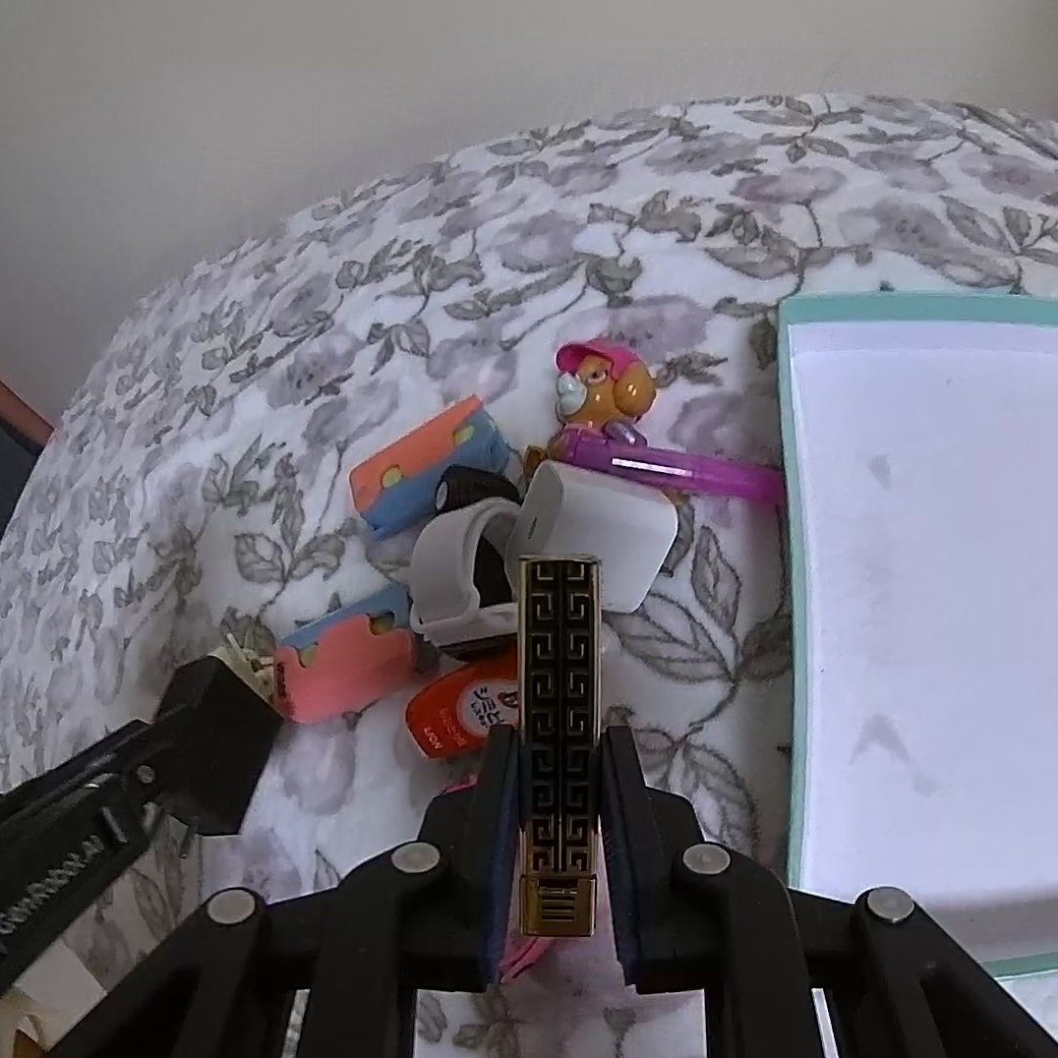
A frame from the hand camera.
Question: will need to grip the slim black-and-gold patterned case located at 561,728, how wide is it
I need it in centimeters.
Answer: Something like 1.4 cm.

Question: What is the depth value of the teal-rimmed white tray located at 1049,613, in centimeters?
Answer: It's 14.9 cm away.

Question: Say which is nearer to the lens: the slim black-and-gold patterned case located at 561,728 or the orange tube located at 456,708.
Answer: The slim black-and-gold patterned case is nearer the lens.

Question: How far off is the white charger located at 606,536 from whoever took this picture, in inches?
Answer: I'd say 7.0 in.

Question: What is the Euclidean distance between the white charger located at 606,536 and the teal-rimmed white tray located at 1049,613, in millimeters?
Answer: They're about 152 mm apart.

